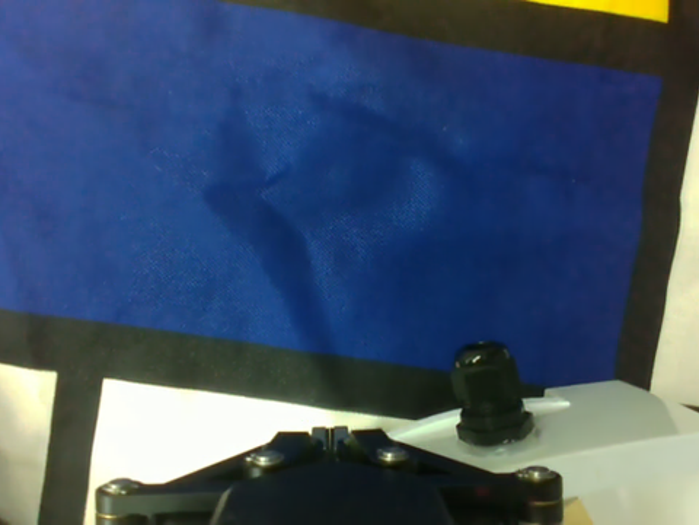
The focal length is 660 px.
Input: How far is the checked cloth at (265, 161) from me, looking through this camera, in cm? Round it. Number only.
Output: 31
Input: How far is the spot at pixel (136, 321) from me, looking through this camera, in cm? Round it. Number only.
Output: 31
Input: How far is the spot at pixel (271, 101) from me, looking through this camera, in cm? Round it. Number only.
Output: 31
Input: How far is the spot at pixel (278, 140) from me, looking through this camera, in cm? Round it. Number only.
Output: 31
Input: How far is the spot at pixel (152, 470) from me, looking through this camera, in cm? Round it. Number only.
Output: 31
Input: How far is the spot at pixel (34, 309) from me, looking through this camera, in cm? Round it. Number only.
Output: 31
